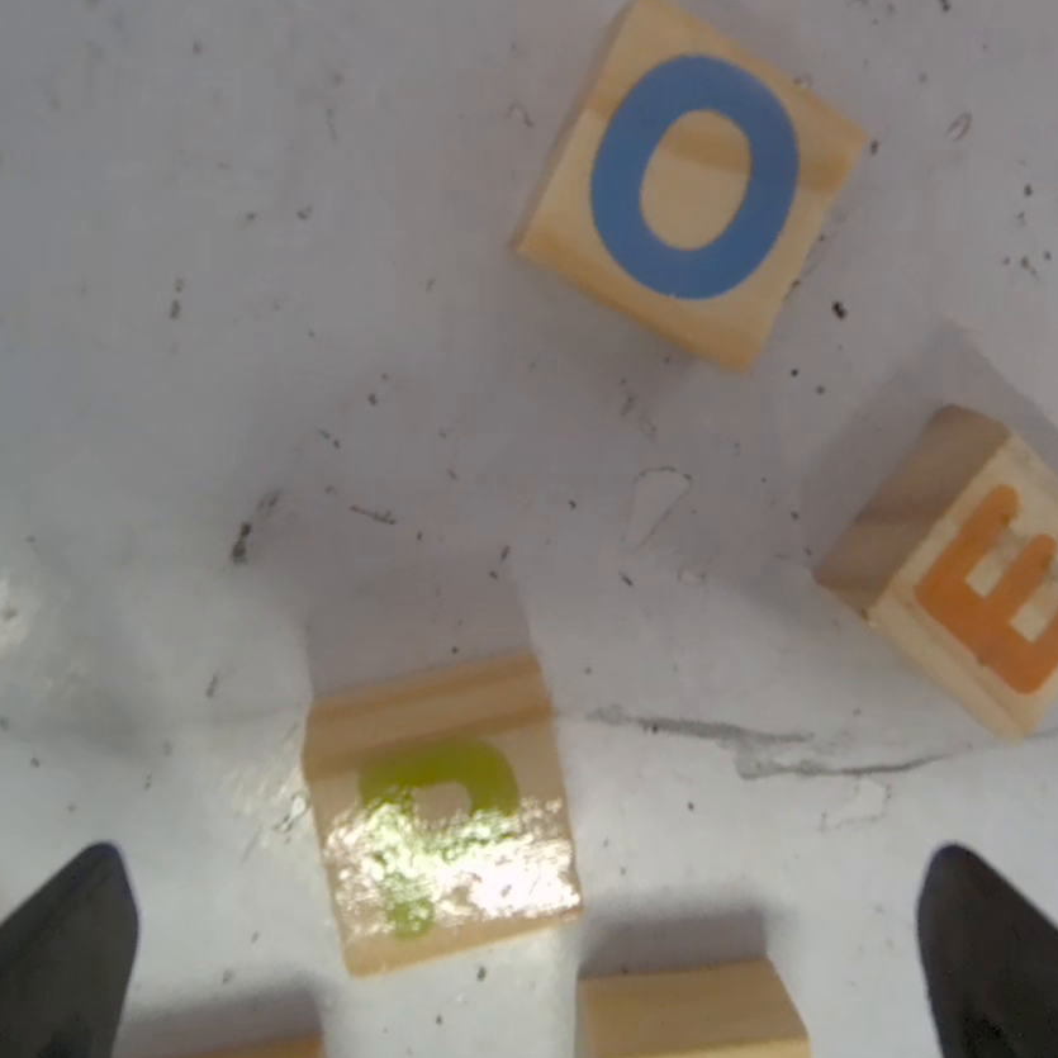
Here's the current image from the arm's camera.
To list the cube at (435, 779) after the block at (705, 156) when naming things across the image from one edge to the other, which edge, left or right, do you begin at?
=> right
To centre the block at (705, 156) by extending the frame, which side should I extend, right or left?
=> right
